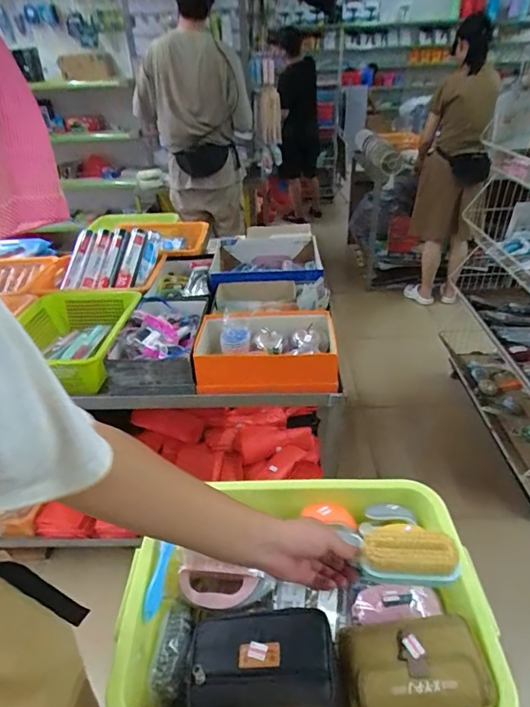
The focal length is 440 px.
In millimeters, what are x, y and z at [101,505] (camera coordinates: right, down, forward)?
(-172, 160, 461)

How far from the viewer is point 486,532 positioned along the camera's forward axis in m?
1.516

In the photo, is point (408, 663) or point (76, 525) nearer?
point (408, 663)

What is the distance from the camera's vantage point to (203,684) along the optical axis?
21.17 inches

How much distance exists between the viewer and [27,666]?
47.7 cm

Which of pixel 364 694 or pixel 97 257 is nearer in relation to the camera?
pixel 364 694

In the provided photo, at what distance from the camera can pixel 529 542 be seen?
1.443m

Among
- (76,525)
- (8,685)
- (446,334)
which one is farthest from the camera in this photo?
(446,334)

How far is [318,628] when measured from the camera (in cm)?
55.4

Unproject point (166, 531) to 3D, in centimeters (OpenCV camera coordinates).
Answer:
(-11.0, 19.8, 48.8)

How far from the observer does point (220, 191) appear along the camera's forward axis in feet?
8.799

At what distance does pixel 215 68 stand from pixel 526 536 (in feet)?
8.819

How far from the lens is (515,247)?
1.576 meters

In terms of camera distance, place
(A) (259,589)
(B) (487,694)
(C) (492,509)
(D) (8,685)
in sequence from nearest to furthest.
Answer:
(D) (8,685) < (B) (487,694) < (A) (259,589) < (C) (492,509)

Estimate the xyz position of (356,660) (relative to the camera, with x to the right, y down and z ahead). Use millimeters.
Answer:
(112, 377, 538)

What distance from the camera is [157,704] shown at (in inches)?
23.83

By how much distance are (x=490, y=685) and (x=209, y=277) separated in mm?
1154

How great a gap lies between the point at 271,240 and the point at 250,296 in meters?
0.394

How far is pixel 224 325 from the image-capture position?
1.091 m

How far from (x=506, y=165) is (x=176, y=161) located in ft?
5.827

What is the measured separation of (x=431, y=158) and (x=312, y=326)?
1936 mm

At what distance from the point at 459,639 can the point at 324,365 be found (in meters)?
0.527

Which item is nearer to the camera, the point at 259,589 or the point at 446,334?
the point at 259,589
